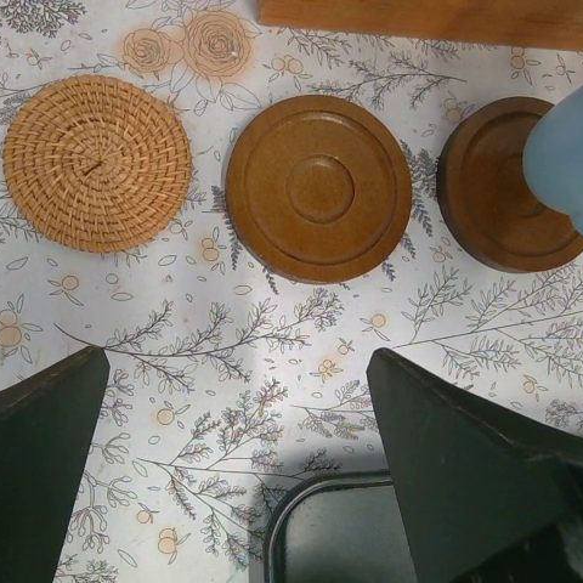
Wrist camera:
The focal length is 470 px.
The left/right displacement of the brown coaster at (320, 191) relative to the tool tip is 46 millimeters right.
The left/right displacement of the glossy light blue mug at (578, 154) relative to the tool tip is 157 millimeters right.
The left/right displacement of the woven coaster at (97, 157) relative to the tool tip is 77 millimeters left.
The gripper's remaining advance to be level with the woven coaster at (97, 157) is 141 millimeters.
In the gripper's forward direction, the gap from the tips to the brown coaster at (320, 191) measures 141 millimeters.
